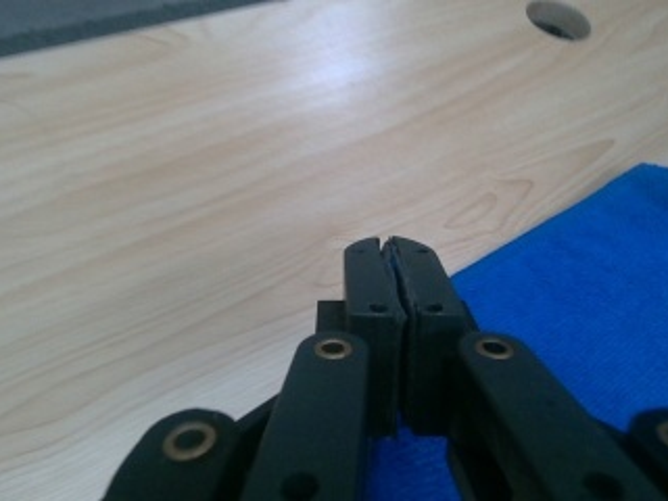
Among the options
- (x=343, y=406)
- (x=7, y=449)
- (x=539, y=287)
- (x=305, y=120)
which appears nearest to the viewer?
(x=343, y=406)

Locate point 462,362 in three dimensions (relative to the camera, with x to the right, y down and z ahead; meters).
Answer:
(0.021, 0.018, 0.072)

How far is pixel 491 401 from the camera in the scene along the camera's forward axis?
62 millimetres

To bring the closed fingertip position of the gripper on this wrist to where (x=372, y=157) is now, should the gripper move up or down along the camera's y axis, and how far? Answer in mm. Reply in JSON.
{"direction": "up", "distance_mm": 55}

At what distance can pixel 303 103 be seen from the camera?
244mm

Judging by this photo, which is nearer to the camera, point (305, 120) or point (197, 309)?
point (197, 309)

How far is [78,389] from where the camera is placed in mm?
157

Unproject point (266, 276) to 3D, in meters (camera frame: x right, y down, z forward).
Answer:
(-0.028, 0.011, 0.188)

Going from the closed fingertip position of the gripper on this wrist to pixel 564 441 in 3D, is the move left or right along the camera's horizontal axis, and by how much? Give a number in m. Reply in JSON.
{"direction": "right", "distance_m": 0.017}

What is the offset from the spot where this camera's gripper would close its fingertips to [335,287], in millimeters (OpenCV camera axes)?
(-10, 8, 76)

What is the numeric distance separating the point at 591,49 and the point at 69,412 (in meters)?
0.37

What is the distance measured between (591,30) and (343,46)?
0.19 m

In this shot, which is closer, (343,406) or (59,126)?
(343,406)

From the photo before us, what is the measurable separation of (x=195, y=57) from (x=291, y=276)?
14.7cm

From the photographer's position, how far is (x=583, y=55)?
30.5 cm

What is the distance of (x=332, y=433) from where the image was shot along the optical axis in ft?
0.18

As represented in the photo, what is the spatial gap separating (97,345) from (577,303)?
0.20m

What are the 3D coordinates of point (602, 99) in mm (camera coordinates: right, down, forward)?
(169, -96, 282)

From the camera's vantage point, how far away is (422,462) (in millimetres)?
155

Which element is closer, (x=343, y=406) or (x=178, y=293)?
(x=343, y=406)

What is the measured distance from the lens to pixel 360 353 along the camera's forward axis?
0.07 meters

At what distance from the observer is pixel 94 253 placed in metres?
0.18

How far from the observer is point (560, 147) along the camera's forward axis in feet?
0.83

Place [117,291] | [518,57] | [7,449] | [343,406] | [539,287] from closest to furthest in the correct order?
[343,406] → [7,449] → [117,291] → [539,287] → [518,57]

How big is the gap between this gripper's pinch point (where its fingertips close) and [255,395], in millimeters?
77

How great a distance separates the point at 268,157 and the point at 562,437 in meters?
0.19

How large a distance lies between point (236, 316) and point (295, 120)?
11.3cm
